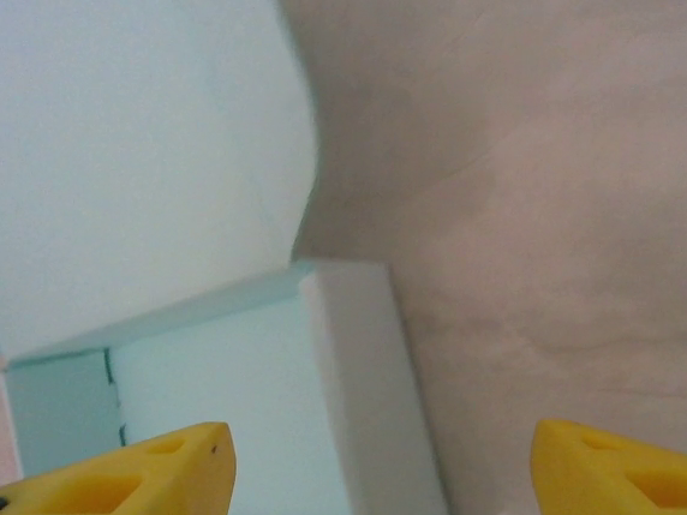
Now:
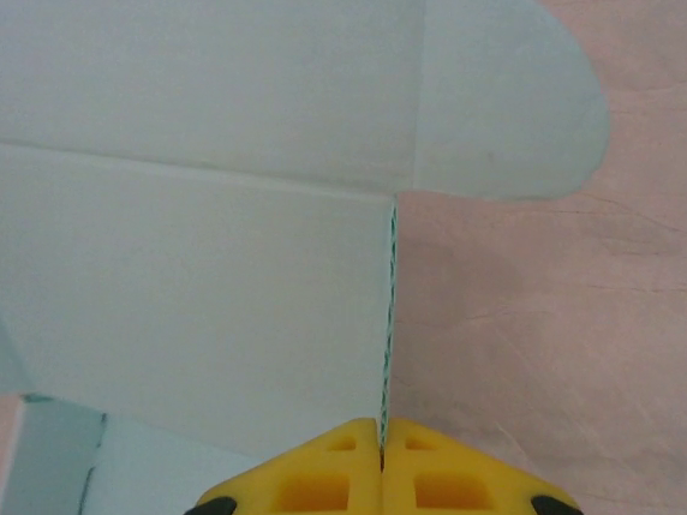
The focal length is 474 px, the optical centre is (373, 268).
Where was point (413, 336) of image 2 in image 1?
[374, 217]
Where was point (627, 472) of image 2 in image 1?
[679, 354]
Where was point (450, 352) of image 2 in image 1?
[421, 229]
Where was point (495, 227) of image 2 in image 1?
[455, 46]
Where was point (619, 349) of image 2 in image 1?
[652, 180]
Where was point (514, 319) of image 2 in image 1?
[496, 168]
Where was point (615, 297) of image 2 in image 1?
[640, 102]
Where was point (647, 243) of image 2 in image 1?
out of view
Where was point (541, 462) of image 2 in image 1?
[553, 354]
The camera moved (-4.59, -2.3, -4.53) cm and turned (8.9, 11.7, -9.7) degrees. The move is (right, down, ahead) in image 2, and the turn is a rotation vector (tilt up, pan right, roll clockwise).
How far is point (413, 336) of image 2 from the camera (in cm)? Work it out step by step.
Match in image 1: (374, 217)
Lens distortion: small
Corrected for the turn = (374, 217) rotated by (-8.9, -11.7, 9.7) degrees = (279, 283)
Disparity in x = 279 - 413 = -134 px
Pixels from centre = 279 - 373 = -94 px
Depth = (focal length · move right - pixels from centre · move ahead) / disparity = (474 · (-4.59) - (-94) · (-4.53)) / (-134) = (-2175.66 - 425.82) / (-134) = -2601.48 / (-134) = 19.4 cm
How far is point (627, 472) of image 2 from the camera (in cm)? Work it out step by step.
Match in image 1: (679, 354)
Lens distortion: small
Corrected for the turn = (679, 354) rotated by (-8.9, -11.7, 9.7) degrees = (544, 461)
Disparity in x = 544 - 627 = -83 px
Pixels from centre = 544 - 373 = 171 px
Depth = (focal length · move right - pixels from centre · move ahead) / disparity = (474 · (-4.59) - 171 · (-4.53)) / (-83) = (-2175.66 - (-774.63)) / (-83) = -1401.03 / (-83) = 16.9 cm
